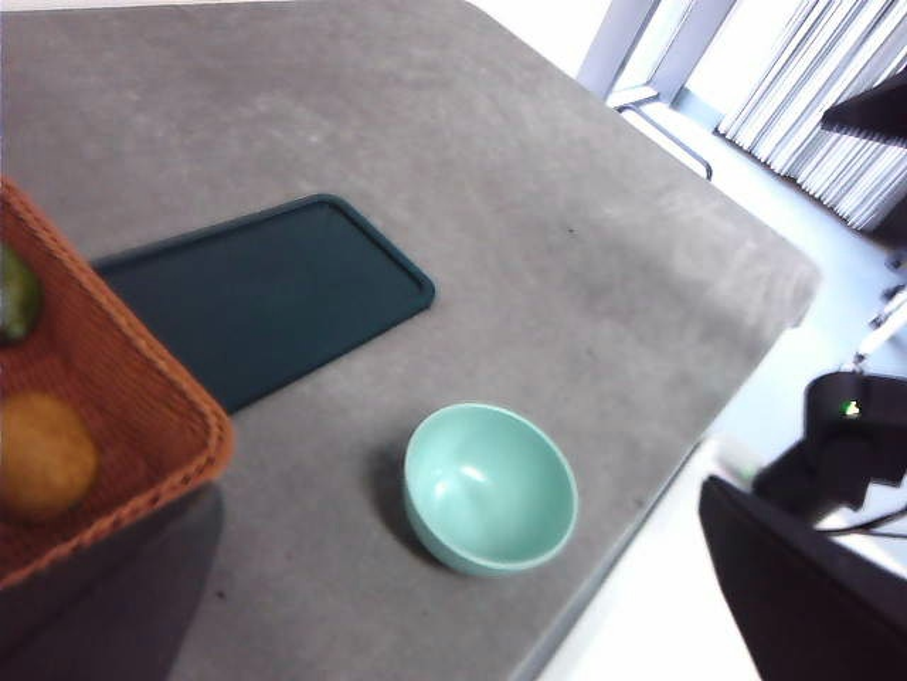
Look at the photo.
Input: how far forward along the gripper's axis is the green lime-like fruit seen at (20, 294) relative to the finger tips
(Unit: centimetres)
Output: approx. 27.2 centimetres
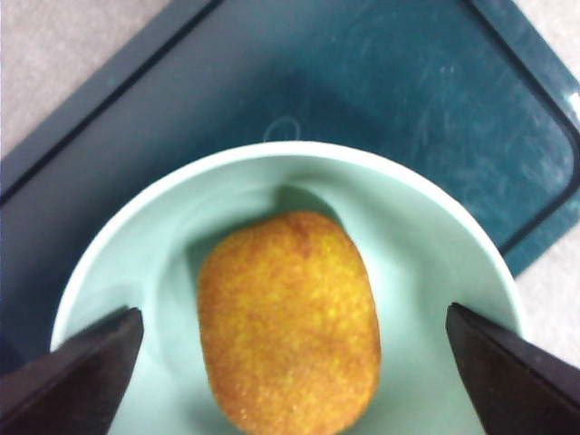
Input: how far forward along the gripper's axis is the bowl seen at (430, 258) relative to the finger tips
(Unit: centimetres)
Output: approx. 1.0 centimetres
